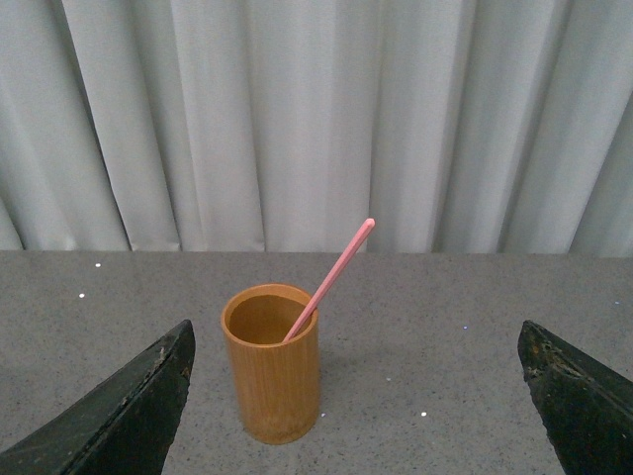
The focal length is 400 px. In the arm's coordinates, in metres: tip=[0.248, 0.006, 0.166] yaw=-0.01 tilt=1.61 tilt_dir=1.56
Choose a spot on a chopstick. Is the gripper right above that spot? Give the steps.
Chopstick: pixel (331, 280)
Going straight down, the gripper lands: below the picture
Offset right in the picture ≈ 0.000 m
Offset up in the picture ≈ 0.187 m
Picture right, in the arm's axes = (cos(yaw), sin(yaw)) = (cos(-0.01), sin(-0.01)) = (1.000, -0.010)
Picture up, in the arm's axes = (-sin(yaw), cos(yaw)) = (0.010, 1.000)
Move = offset right × picture right + offset up × picture up = 0.000 × (1.000, -0.010) + 0.187 × (0.010, 1.000) = (0.002, 0.187) m
Goal = tip + move = (0.248, 0.006) + (0.002, 0.187) = (0.250, 0.193) m
Distance to move = √(0.002² + 0.187²) = 0.187 m
Lined up (within 0.02 m)? 0.187 ≥ 0.02, so no
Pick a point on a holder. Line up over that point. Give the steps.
Holder: pixel (272, 361)
Going straight down, the gripper lands: below the picture
Offset right in the picture ≈ -0.049 m
Offset up in the picture ≈ 0.152 m
Picture right, in the arm's axes = (cos(yaw), sin(yaw)) = (cos(-0.01), sin(-0.01)) = (1.000, -0.010)
Picture up, in the arm's axes = (-sin(yaw), cos(yaw)) = (0.010, 1.000)
Move = offset right × picture right + offset up × picture up = -0.049 × (1.000, -0.010) + 0.152 × (0.010, 1.000) = (-0.047, 0.152) m
Goal = tip + move = (0.248, 0.006) + (-0.047, 0.152) = (0.201, 0.158) m
Distance to move = √((-0.047)² + 0.152²) = 0.159 m
Already lined up (within 0.02 m)? 0.159 ≥ 0.02, so no
